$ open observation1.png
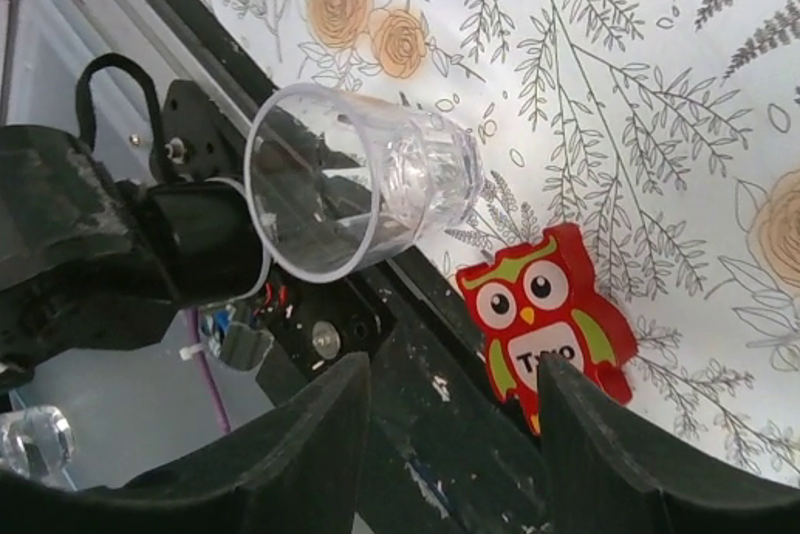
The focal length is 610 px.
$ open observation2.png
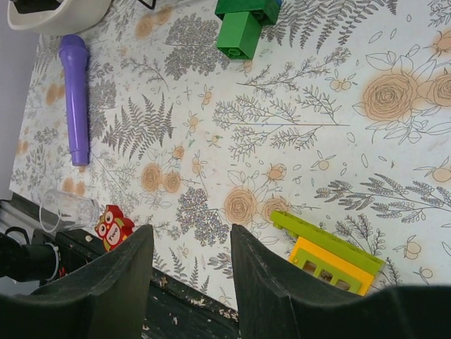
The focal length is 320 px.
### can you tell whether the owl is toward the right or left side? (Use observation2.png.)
left

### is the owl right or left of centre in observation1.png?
right

